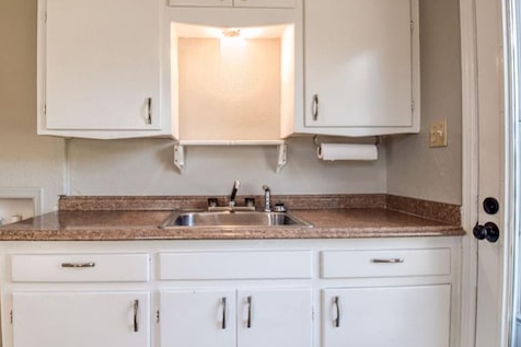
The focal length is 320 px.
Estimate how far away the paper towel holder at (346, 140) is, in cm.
178.8
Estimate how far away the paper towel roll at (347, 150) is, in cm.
166.7
